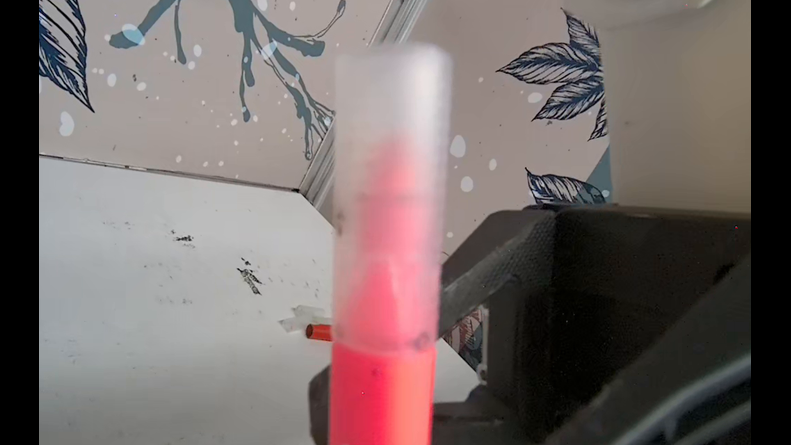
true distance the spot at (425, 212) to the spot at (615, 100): 9 centimeters
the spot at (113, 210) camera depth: 52 centimeters
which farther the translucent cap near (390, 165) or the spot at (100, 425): the spot at (100, 425)
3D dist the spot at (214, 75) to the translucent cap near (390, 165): 72 centimeters
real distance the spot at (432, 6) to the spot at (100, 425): 76 centimeters
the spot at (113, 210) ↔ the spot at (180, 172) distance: 22 centimeters
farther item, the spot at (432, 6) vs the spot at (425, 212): the spot at (432, 6)
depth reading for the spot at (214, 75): 70 centimeters
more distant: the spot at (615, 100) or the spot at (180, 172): the spot at (180, 172)
